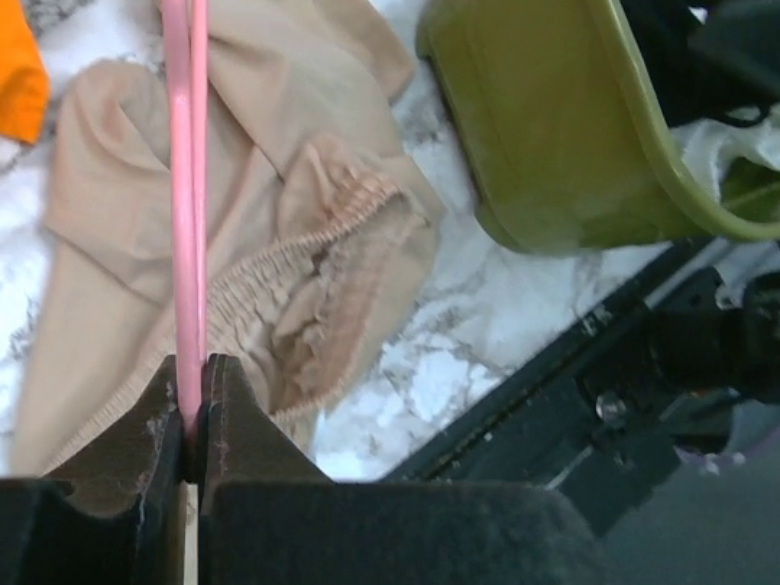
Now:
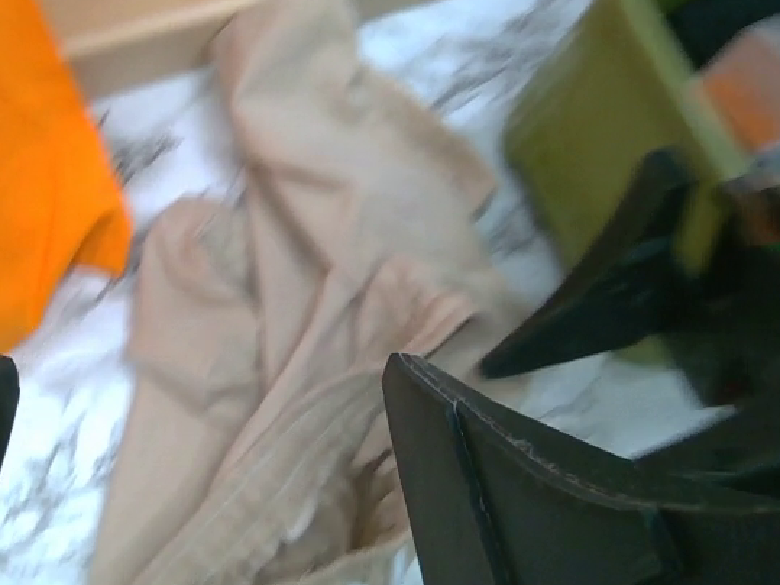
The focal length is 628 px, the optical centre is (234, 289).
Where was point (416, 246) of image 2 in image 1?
[337, 127]
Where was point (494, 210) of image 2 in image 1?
[406, 99]
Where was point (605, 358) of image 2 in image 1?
[494, 244]
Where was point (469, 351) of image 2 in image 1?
[390, 226]
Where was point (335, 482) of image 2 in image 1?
[258, 351]
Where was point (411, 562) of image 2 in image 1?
[327, 421]
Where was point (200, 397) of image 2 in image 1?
[125, 269]
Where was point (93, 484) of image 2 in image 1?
[10, 358]
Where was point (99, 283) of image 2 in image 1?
[9, 149]
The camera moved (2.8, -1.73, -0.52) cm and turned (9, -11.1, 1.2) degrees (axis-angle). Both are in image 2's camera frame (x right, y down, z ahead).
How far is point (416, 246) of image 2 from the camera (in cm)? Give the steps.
Same point in image 1: (337, 127)
Lens distortion: small
With the camera's turn undone = (337, 127) rotated by (-9, 11.1, -1.2) degrees = (460, 220)
Shift in x = 460 − 416 = 44 px
Pixels from centre = 460 − 234 = 226 px
Depth = (focal length × move right − pixels from centre × move ahead) / shift = (628 × 2.8 − 226 × (-0.52)) / 44 = (1758.4 − (-117.52)) / 44 = 1875.92 / 44 = 42.6 cm
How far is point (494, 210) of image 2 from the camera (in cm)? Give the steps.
Same point in image 1: (406, 99)
Lens distortion: small
With the camera's turn undone = (406, 99) rotated by (-9, 11.1, -1.2) degrees = (534, 188)
Shift in x = 534 − 494 = 40 px
Pixels from centre = 534 − 234 = 300 px
Depth = (focal length × move right − pixels from centre × move ahead) / shift = (628 × 2.8 − 300 × (-0.52)) / 40 = (1758.4 − (-156)) / 40 = 1914.4 / 40 = 47.9 cm
